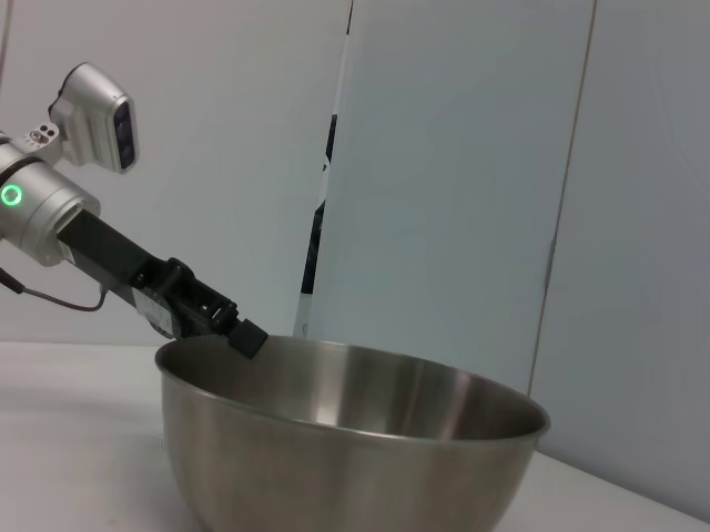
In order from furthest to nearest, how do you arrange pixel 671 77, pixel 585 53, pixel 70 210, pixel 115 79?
1. pixel 115 79
2. pixel 585 53
3. pixel 671 77
4. pixel 70 210

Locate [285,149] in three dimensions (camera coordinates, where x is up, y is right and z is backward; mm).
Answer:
(159, -103, -899)

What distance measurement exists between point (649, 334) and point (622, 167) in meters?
0.15

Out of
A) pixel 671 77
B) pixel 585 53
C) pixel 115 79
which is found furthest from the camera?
pixel 115 79

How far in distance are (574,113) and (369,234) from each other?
32.1cm

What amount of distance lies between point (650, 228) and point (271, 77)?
50.8 cm

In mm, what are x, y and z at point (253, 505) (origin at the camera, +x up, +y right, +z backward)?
(-105, -48, -296)

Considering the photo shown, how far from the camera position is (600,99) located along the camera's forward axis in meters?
0.64

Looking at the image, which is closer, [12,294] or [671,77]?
[671,77]

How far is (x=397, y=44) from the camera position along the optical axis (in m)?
0.87

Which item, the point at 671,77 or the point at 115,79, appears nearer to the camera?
the point at 671,77

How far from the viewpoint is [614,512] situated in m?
0.52

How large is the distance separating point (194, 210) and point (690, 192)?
0.55 metres

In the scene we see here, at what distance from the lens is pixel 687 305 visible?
1.836ft

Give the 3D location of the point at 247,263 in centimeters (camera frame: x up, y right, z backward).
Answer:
(0.6, -15.2, -89.0)

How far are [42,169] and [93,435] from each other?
18.9 cm

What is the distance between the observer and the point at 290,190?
916 mm

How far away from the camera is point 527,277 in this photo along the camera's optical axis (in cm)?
68.7

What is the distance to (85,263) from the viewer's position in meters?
0.45

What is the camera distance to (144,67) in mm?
758

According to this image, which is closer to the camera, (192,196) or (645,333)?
(645,333)

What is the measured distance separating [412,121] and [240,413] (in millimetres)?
610

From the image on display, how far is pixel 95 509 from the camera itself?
1.208 feet
